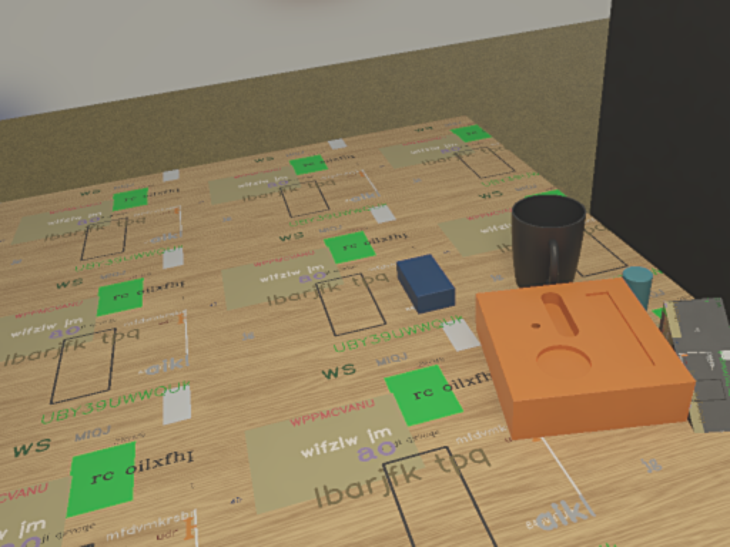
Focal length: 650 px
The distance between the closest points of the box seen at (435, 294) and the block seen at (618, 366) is 50 millimeters.
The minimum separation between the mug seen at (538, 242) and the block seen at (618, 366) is 8 millimeters.
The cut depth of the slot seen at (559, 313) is 15 millimeters.
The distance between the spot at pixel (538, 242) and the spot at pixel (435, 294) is 132 millimeters.
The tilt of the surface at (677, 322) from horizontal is 34 deg.
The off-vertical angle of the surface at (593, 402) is 0 deg.
